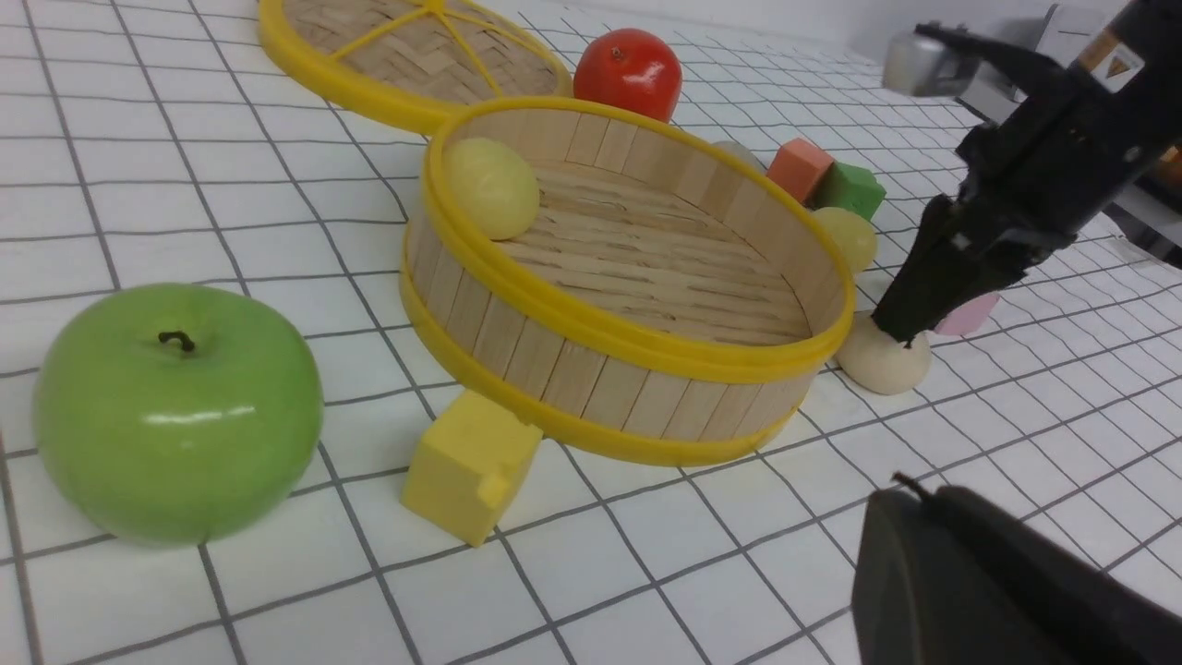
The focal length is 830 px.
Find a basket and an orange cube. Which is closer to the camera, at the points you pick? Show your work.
Basket: pixel (605, 338), depth ≈ 31.7 cm
Orange cube: pixel (802, 163), depth ≈ 61.6 cm
Comparison: 31.7 < 61.6
Answer: basket
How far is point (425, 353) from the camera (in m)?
0.368
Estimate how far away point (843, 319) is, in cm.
38.3
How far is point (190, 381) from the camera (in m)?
0.229
